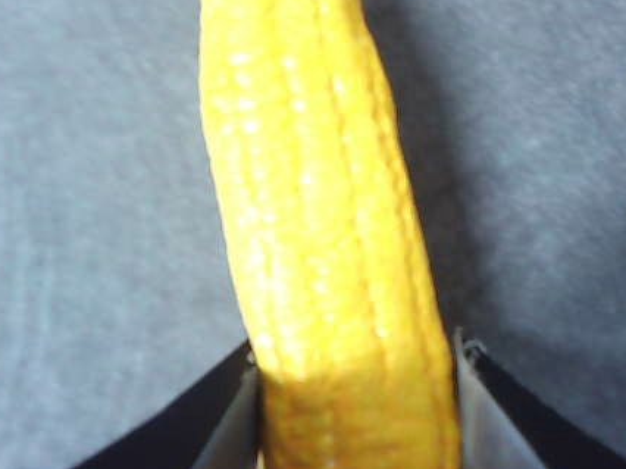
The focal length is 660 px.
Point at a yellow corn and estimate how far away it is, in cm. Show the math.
Pixel: (329, 263)
Edges: (228, 252), (416, 220)
Apparent span = sqrt((416 - 228)**2 + (252 - 220)**2) = 191 px
True span ~ 3.4 cm
Distance = focal length * true span / apparent span = 660 * 3.4 / 191 = 11.7 cm
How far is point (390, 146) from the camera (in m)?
0.12
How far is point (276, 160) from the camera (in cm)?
11.3
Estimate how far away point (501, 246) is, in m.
0.15
